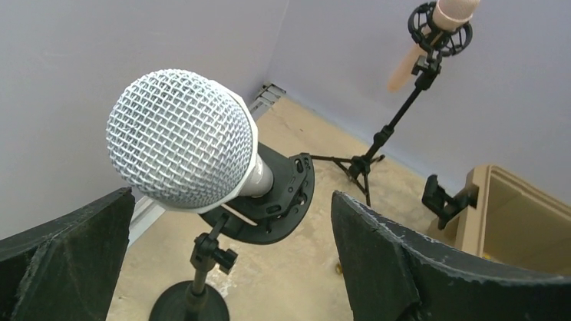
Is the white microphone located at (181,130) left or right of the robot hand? Left for the white microphone located at (181,130).
